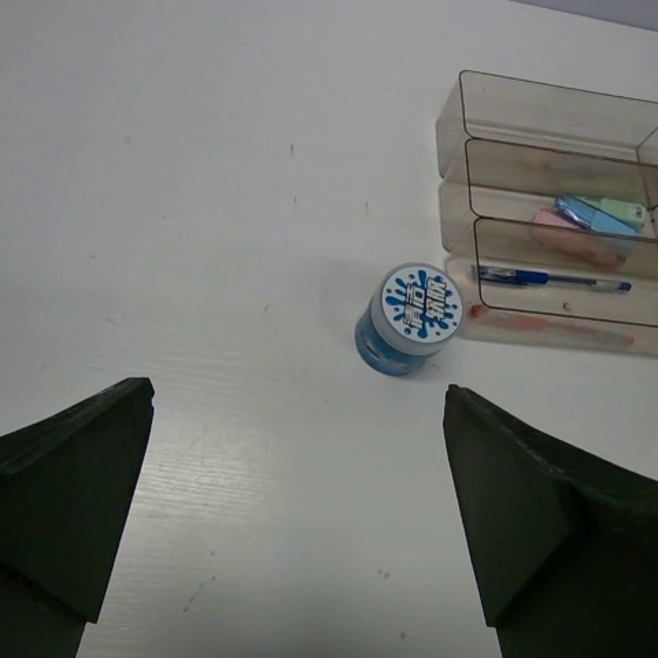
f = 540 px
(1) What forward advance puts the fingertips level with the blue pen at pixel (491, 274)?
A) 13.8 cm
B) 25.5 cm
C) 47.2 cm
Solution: B) 25.5 cm
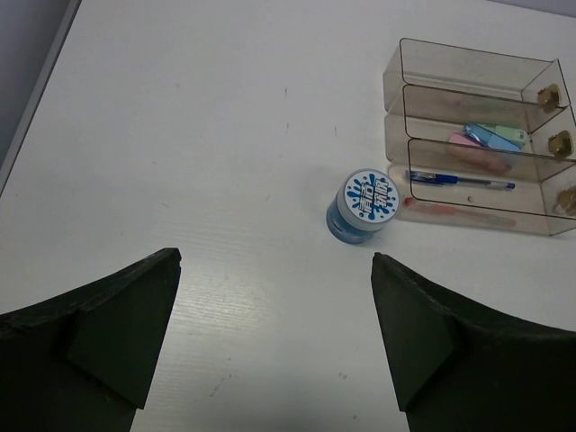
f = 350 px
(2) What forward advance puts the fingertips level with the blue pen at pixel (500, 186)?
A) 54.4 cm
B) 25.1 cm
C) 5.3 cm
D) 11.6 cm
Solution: B) 25.1 cm
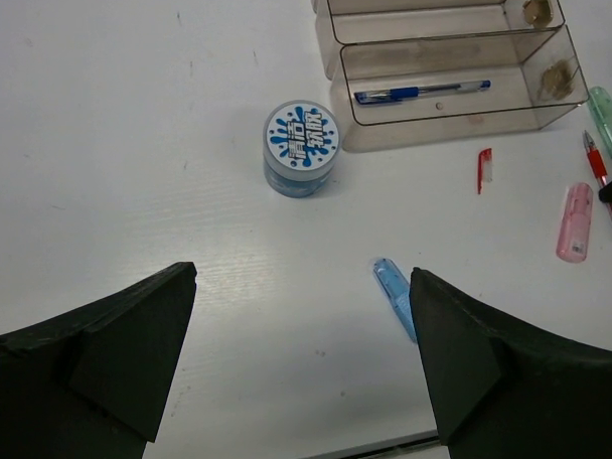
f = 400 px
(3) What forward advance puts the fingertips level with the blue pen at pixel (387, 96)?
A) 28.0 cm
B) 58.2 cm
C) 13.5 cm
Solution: A) 28.0 cm
